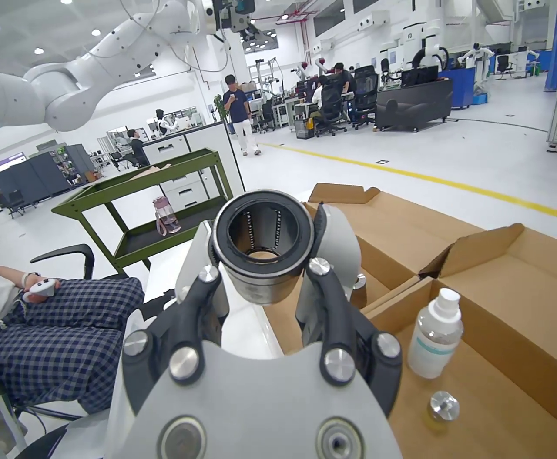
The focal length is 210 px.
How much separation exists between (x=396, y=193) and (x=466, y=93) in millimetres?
3865

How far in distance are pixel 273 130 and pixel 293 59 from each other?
2.48 m

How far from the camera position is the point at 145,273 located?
64.24 inches

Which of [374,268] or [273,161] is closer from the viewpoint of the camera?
[374,268]

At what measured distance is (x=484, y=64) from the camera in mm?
4366

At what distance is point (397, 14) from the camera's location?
4.76m

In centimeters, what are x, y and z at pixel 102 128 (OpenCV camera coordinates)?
(-474.2, -262.0, 563.1)

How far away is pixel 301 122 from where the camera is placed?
4790mm

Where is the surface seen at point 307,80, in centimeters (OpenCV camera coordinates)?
(83.4, -320.5, 462.6)

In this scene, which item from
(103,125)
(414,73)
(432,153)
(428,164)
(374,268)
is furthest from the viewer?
(103,125)

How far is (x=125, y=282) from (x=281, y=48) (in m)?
7.99

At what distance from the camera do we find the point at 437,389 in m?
0.22

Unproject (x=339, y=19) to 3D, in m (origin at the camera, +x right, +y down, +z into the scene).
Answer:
(2.041, -5.987, 5.748)

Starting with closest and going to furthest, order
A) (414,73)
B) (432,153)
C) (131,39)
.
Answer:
(131,39) → (432,153) → (414,73)

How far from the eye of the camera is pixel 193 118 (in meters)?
6.00

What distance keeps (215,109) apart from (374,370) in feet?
22.94

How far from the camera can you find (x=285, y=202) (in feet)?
0.38

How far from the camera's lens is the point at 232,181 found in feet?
6.71

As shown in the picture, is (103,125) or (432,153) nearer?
(432,153)

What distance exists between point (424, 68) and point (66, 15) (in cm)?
683.8

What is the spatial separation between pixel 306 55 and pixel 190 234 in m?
7.87

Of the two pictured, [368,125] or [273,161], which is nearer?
[273,161]

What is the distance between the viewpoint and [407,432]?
19.4cm
